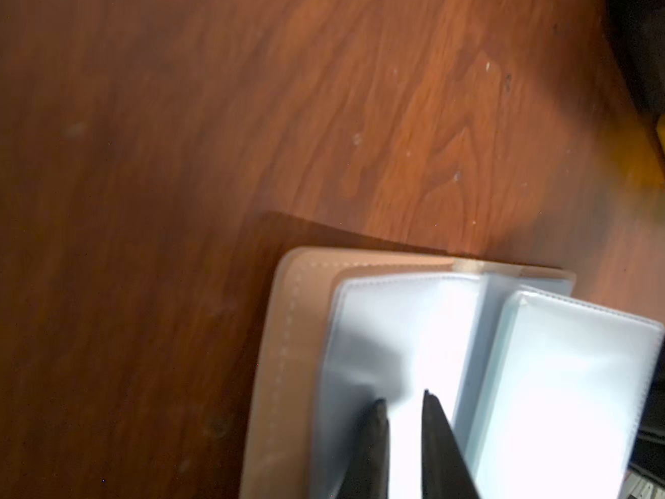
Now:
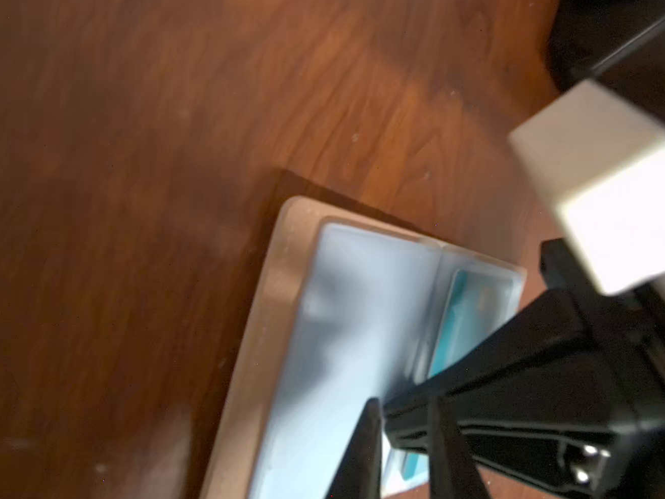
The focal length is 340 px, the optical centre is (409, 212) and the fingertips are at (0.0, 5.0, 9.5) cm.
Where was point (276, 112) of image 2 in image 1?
[238, 114]
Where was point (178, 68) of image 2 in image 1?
[57, 55]
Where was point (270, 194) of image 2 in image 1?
[235, 232]
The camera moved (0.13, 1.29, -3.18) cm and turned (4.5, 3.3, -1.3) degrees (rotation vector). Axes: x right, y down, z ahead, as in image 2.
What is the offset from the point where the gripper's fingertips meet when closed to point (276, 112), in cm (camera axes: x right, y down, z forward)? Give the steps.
Same point in image 1: (238, 114)
Lens distortion: small
Without the rotation = (238, 114) rotated by (-4.5, -3.3, 1.3) degrees = (218, 136)
Disparity in x = 218 − 276 = -58 px
Pixels from centre = 218 − 409 = -191 px
Depth = (focal length × move right − pixels from centre × move ahead) ÷ disparity = (340 × 0.13 − (-191) × (-3.18)) ÷ (-58) = (44.2 − 607.38) ÷ (-58) = -563.18 ÷ (-58) = 9.7 cm
Right of the camera ≈ -3.8 cm
Down from the camera ≈ -2.7 cm
From the fingertips = (right, down, depth) − fingertips = (-3.8, -2.7, 9.7) − (0.0, 5.0, 9.5) = (-3.8, -7.7, 0.2) cm
If I closed now, would that point be between the fingertips? no
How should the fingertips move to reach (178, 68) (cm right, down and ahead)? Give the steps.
Same point in image 1: (57, 55)
Lens distortion: small
Without the rotation = (57, 55) rotated by (-4.5, -3.3, 1.3) degrees = (31, 69)
Disparity in x = 31 − 178 = -147 px
Pixels from centre = 31 − 409 = -378 px
Depth = (focal length × move right − pixels from centre × move ahead) ÷ disparity = (340 × 0.13 − (-378) × (-3.18)) ÷ (-147) = (44.2 − 1202.04) ÷ (-147) = -1157.84 ÷ (-147) = 7.9 cm
Right of the camera ≈ -5.4 cm
Down from the camera ≈ -3.1 cm
From the fingertips = (right, down, depth) − fingertips = (-5.4, -3.1, 7.9) − (0.0, 5.0, 9.5) = (-5.4, -8.1, -1.6) cm
If I closed now, would that point be between the fingertips? no
